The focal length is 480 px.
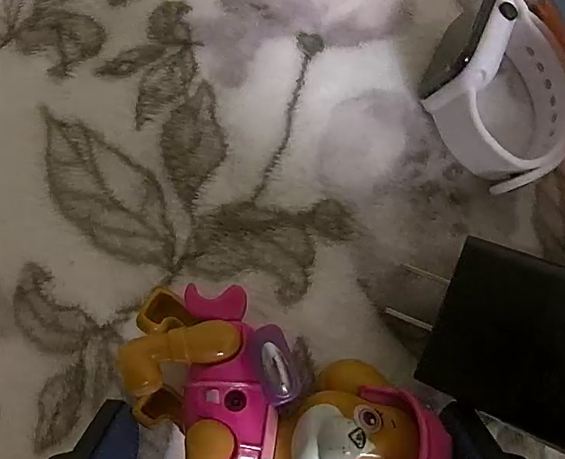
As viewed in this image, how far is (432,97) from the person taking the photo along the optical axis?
0.13 m

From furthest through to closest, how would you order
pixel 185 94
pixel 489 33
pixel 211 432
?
pixel 185 94
pixel 489 33
pixel 211 432

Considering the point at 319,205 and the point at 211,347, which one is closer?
the point at 211,347

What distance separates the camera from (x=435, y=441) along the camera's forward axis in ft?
0.30

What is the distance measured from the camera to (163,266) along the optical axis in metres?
0.13

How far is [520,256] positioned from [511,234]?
38 millimetres

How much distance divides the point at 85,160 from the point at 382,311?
0.309 feet

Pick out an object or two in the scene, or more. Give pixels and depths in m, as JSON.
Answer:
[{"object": "pup toy", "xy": [286, 449], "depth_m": 0.094}]

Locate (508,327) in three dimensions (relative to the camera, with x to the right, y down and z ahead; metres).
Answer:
(0.051, 0.021, 0.098)

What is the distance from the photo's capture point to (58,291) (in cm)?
12.2

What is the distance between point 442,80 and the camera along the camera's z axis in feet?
0.40

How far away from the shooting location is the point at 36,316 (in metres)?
0.12

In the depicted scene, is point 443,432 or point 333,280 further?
point 333,280

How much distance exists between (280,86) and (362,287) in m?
0.06

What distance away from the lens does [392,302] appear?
0.13 m

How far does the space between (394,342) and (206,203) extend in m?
0.06

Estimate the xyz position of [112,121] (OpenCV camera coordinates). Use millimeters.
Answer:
(-49, -33, 132)

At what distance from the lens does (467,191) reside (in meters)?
0.14
